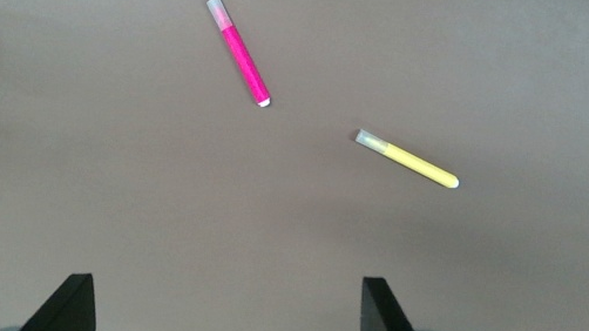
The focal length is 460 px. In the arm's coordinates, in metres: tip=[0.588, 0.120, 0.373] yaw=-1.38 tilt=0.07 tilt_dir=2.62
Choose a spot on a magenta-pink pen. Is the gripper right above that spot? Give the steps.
Magenta-pink pen: at (215, 4)
Where the gripper would land: (266, 119)
Error right in the image ≈ -0.055 m
Error up in the image ≈ 0.132 m
Image right, in the arm's axes = (cos(yaw), sin(yaw)) = (cos(-1.38), sin(-1.38)) = (0.190, -0.982)
Image up, in the arm's axes = (-sin(yaw), cos(yaw)) = (0.982, 0.190)
Move = error right × image right + error up × image up = -0.055 × (0.190, -0.982) + 0.132 × (0.982, 0.190) = (0.119, 0.079) m
Target = tip + move = (0.588, 0.120) + (0.119, 0.079) = (0.707, 0.199) m
Distance to move = √(0.119² + 0.079²) = 0.143 m
Lined up (within 0.02 m)? 0.143 ≥ 0.02, so no
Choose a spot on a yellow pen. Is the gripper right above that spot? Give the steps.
Yellow pen: at (366, 139)
Where the gripper would land: (266, 119)
Error right in the image ≈ 0.117 m
Error up in the image ≈ -0.024 m
Image right, in the arm's axes = (cos(yaw), sin(yaw)) = (cos(-1.38), sin(-1.38)) = (0.190, -0.982)
Image up, in the arm's axes = (-sin(yaw), cos(yaw)) = (0.982, 0.190)
Move = error right × image right + error up × image up = 0.117 × (0.190, -0.982) + (-0.024) × (0.982, 0.190) = (-0.001, -0.119) m
Target = tip + move = (0.588, 0.120) + (-0.001, -0.119) = (0.587, 0.001) m
Distance to move = √((-0.001)² + (-0.119)²) = 0.119 m
Lined up (within 0.02 m)? 0.119 ≥ 0.02, so no
